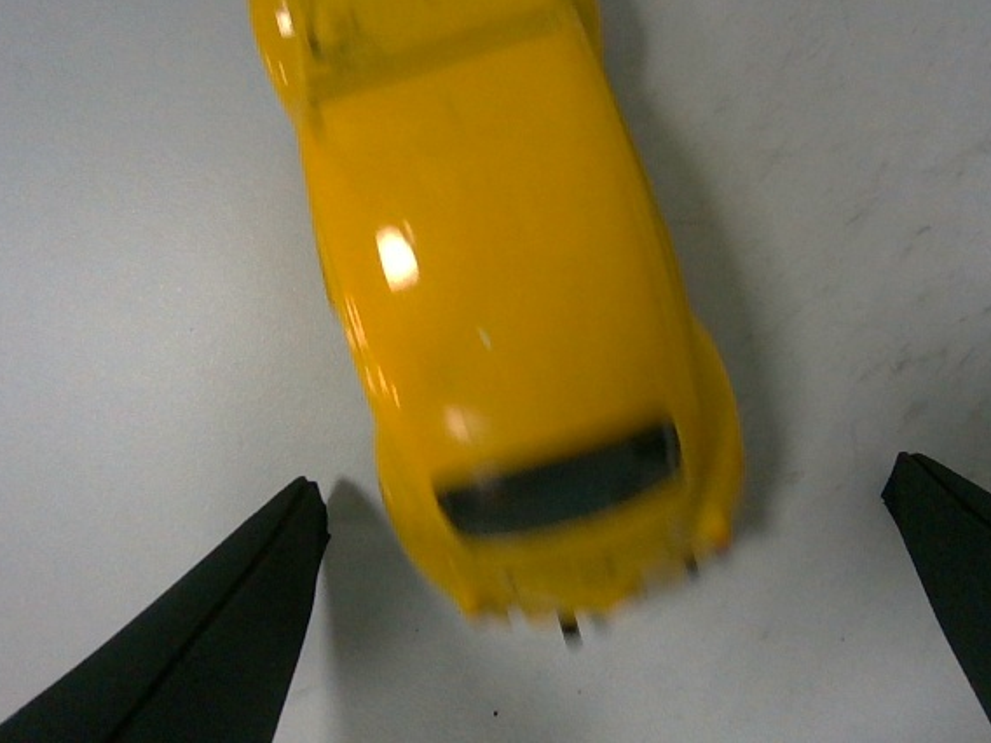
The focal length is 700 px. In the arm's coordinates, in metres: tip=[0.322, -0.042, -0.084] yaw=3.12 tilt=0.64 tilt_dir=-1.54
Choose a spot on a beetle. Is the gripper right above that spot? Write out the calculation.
Beetle: pixel (505, 290)
Spot straight below the gripper: (576, 488)
Offset right in the image ≈ -0.010 m
Offset up in the image ≈ 0.024 m
Image right, in the arm's axes = (cos(yaw), sin(yaw)) = (cos(3.12), sin(3.12)) = (-1.000, 0.022)
Image up, in the arm's axes = (-sin(yaw), cos(yaw)) = (-0.022, -1.000)
Move = offset right × image right + offset up × image up = -0.010 × (-1.000, 0.022) + 0.024 × (-0.022, -1.000) = (0.009, -0.024) m
Goal = tip + move = (0.322, -0.042) + (0.009, -0.024) = (0.331, -0.066) m
Distance to move = √(0.009² + (-0.024)²) = 0.026 m
Lined up (within 0.02 m)? 0.026 ≥ 0.02, so no
